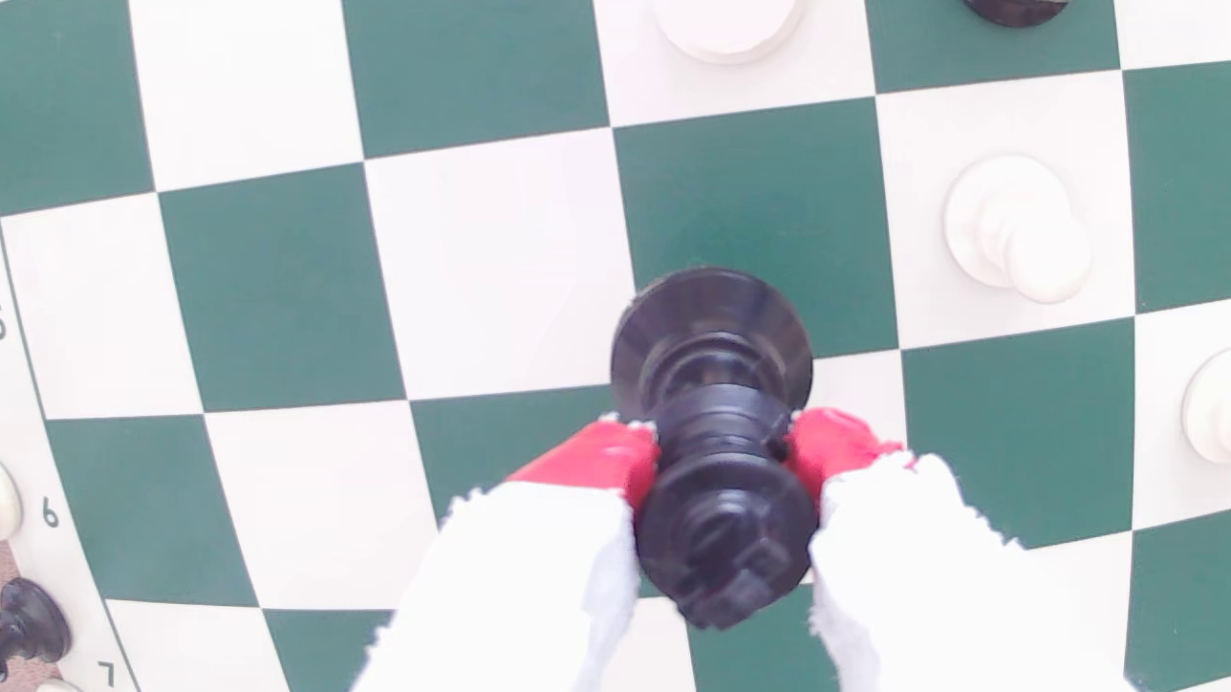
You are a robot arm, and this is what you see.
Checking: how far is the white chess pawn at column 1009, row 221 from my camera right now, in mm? 145
